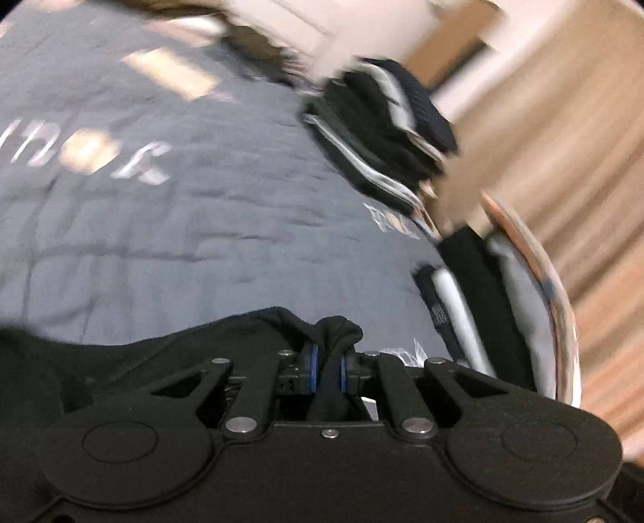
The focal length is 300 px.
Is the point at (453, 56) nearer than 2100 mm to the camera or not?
Yes
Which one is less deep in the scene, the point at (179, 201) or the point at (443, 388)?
The point at (443, 388)
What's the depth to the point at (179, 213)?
~231 mm
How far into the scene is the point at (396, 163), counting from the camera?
~647 mm
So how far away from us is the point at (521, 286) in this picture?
~360 mm
